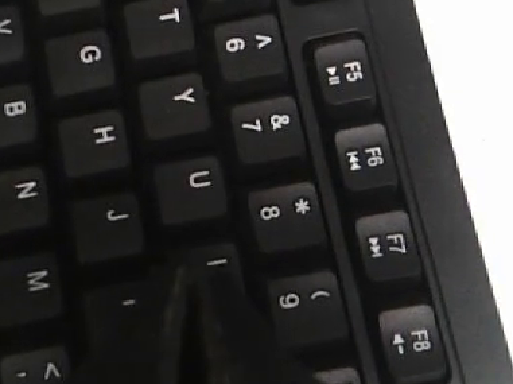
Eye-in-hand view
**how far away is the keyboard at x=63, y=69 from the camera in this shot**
150 mm

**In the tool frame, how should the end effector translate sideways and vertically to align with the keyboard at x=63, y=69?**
28 mm left; 41 mm up

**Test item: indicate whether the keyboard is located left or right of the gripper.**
left

